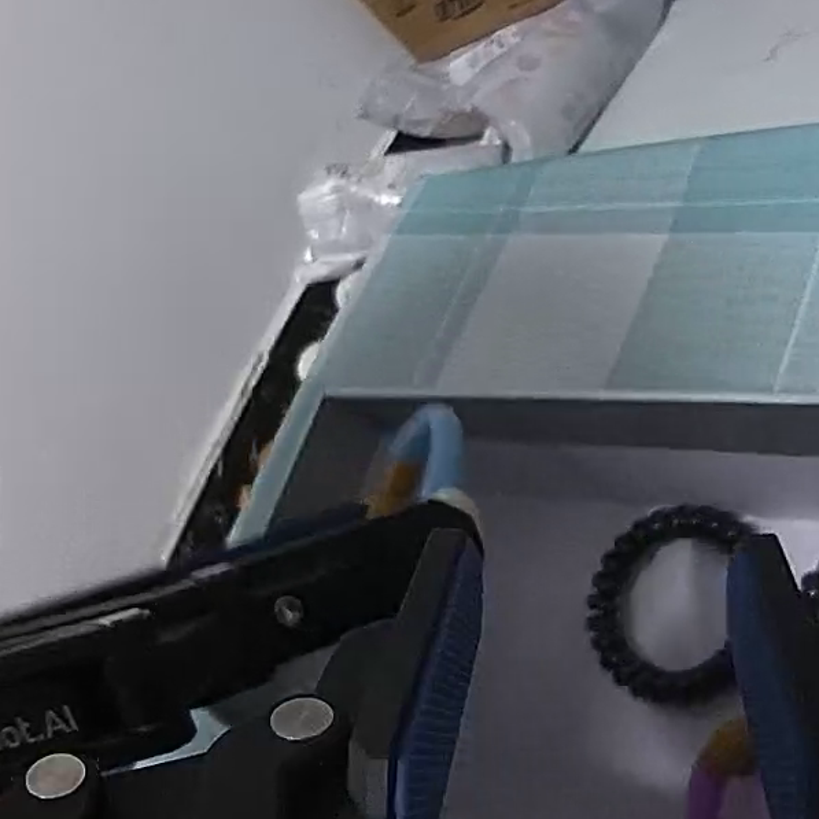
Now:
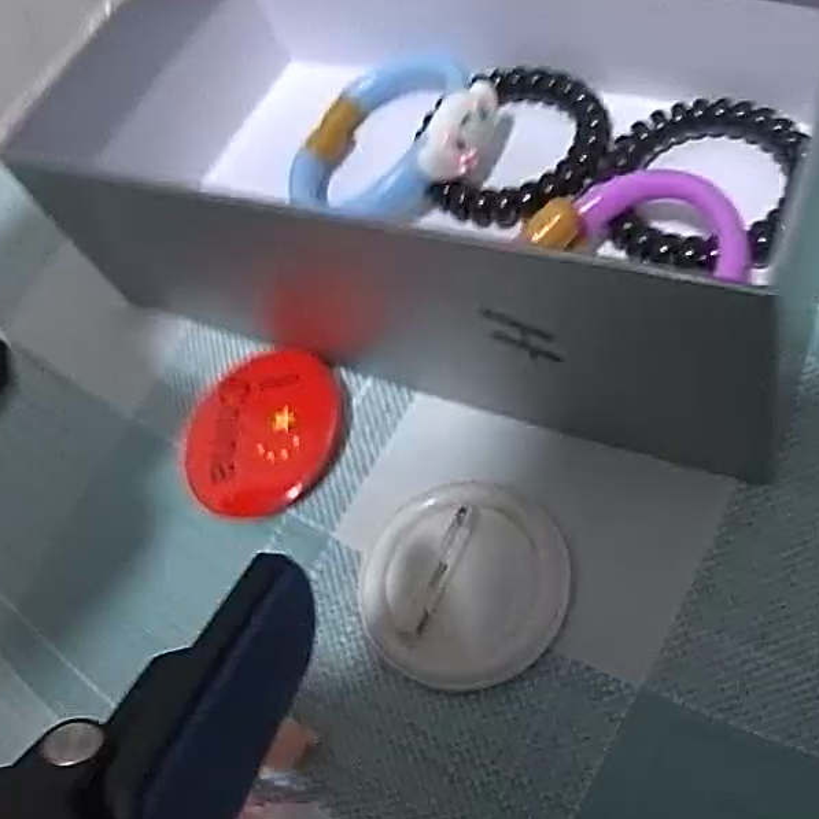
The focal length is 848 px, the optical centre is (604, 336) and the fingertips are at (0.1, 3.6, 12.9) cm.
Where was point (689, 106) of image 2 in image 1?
out of view
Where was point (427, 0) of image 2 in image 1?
[583, 462]
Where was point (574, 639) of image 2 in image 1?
out of view
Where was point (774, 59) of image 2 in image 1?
out of view
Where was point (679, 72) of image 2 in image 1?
out of view
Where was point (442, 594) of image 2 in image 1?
out of view
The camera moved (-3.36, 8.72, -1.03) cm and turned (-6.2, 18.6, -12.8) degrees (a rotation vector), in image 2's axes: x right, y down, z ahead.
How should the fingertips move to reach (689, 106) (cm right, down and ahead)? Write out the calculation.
Same point in image 1: out of view, so can't triangulate
Depth by eye ~ 20.3 cm
Right of the camera ~ 2.1 cm
Down from the camera ~ -5.7 cm
Offset = (right, down, depth) - fingertips = (2.1, -5.7, 20.3) - (0.1, 3.6, 12.9) = (2.0, -9.3, 7.4) cm
Between the fingers? no
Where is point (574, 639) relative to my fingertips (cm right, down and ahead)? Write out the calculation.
Same point in image 1: out of view, so can't triangulate
Depth by eye ~ 14.7 cm
Right of the camera ~ -0.6 cm
Down from the camera ~ 5.5 cm
Offset = (right, down, depth) - fingertips = (-0.6, 5.5, 14.7) - (0.1, 3.6, 12.9) = (-0.7, 1.9, 1.8) cm
Between the fingers? no
